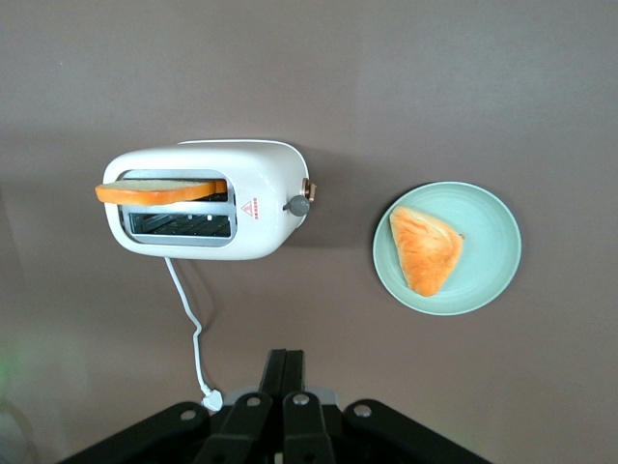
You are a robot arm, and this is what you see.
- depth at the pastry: 49.9 centimetres
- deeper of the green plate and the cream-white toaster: the green plate
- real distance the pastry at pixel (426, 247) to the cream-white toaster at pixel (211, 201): 28.3 centimetres
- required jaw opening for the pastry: 10.4 centimetres
